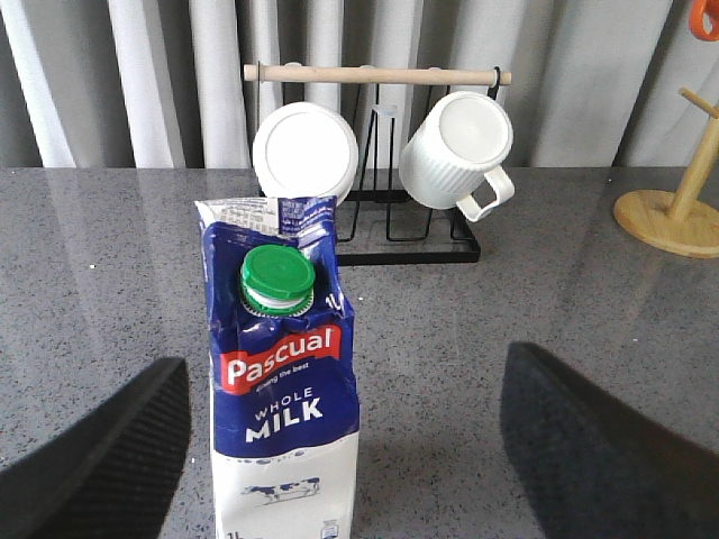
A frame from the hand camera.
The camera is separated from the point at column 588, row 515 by 8.0 centimeters.
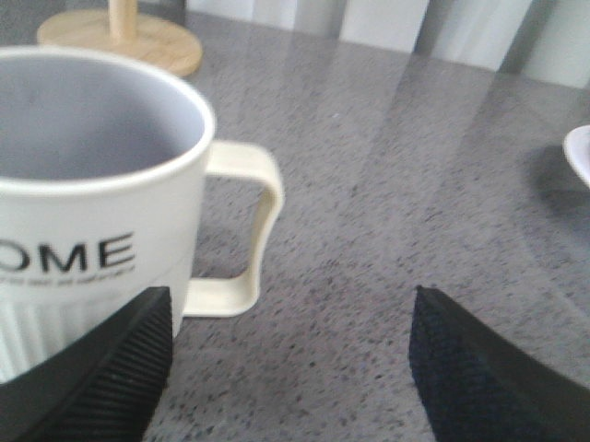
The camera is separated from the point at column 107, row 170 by 18.6 centimeters.
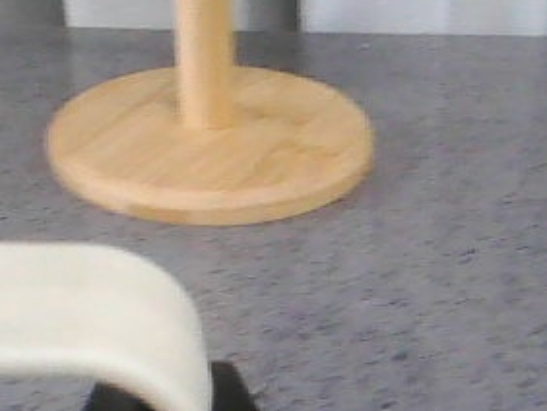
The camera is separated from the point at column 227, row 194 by 34.3 centimeters.
